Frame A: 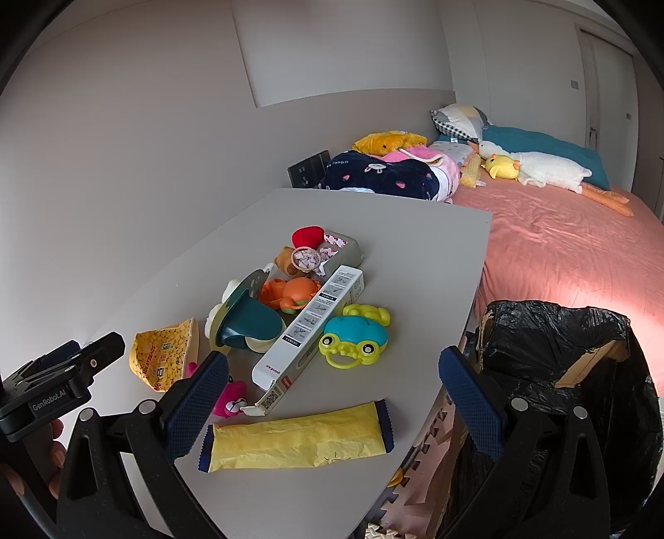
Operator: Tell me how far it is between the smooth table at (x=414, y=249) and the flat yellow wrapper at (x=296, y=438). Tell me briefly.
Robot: Best guess: 256 mm.
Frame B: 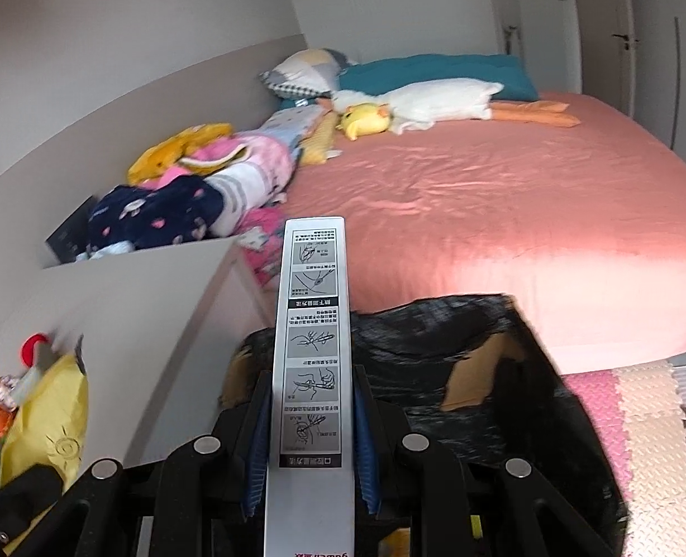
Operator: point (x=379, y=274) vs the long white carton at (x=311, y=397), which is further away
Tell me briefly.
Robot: That's point (x=379, y=274).
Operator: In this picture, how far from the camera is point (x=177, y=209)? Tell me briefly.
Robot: It's 535 mm away.
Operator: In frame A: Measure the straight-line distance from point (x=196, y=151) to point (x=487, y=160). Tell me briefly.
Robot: My estimate is 1433 mm.
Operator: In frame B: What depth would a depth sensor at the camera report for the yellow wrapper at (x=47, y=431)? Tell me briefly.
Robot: I'd estimate 79 mm.
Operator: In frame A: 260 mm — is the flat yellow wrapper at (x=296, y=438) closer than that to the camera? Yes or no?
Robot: Yes
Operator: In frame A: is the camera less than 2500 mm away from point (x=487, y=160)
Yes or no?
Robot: Yes
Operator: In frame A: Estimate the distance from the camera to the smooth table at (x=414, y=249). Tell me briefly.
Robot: 314 mm, roughly.
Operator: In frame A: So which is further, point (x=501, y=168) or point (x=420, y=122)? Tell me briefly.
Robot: Point (x=420, y=122).
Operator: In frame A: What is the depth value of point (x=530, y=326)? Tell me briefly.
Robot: The depth is 308 mm.
